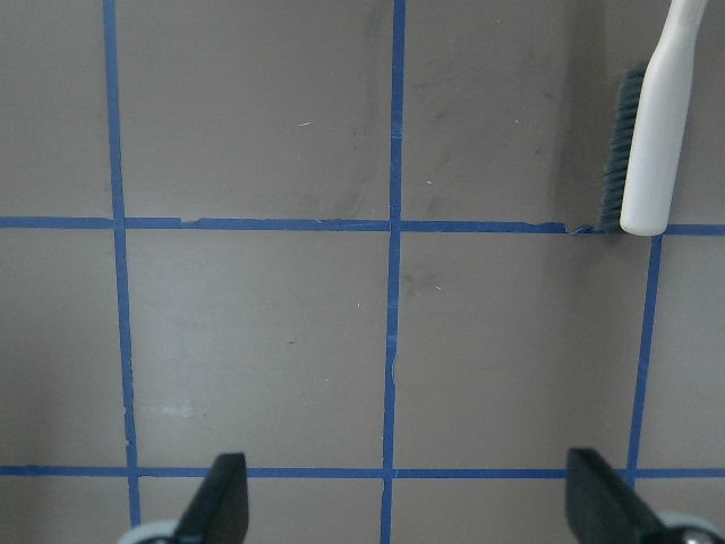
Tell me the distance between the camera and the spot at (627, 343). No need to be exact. ~19 in
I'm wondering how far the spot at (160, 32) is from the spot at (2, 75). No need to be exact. ~6 in
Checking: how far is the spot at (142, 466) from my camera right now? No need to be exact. ~20 in
